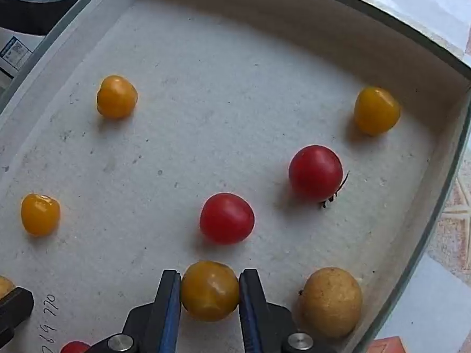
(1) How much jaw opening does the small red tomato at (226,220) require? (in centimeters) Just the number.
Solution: 2.1
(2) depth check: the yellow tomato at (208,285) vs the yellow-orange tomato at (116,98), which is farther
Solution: yellow-orange tomato
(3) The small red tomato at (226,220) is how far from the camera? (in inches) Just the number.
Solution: 4.9
